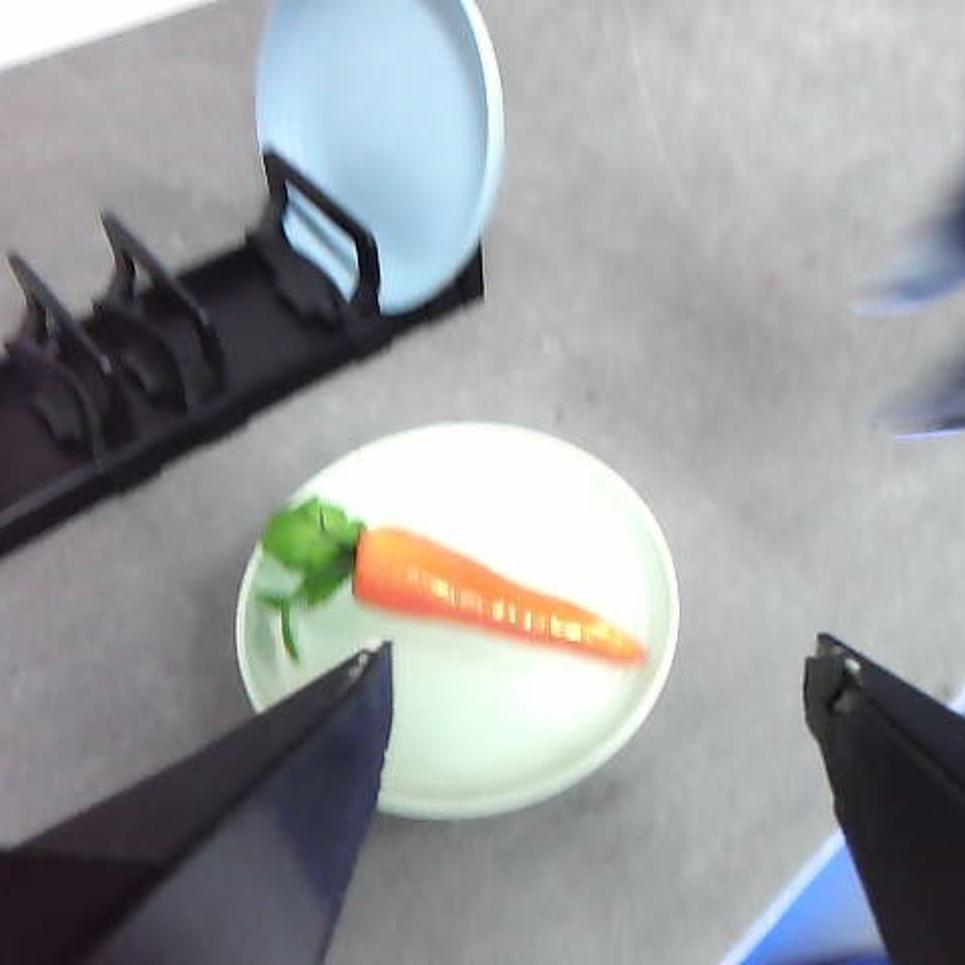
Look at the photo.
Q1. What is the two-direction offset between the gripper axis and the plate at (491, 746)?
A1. 0.050 metres to the left / 0.179 metres down.

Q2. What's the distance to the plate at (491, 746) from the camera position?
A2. About 0.404 metres.

